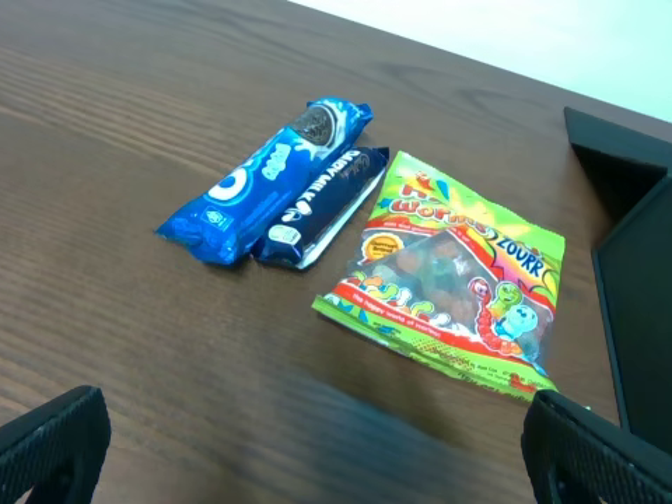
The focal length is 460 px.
depth to the spot at pixel (573, 262) = 13.7 in.
estimated depth of the spot at pixel (193, 325) = 9.5 in.
the spot at pixel (122, 136) z-depth = 12.8 in.
nearer item, the spot at pixel (84, 294) vs the spot at pixel (296, 200) = The spot at pixel (84, 294).
the spot at pixel (630, 83) depth estimate = 22.7 in.
range the spot at pixel (296, 200) to the spot at pixel (84, 294) = 5.1 in.
distance the spot at pixel (359, 42) to the spot at pixel (573, 262) = 13.2 in.
the spot at pixel (359, 42) distance from viewpoint = 20.4 in.
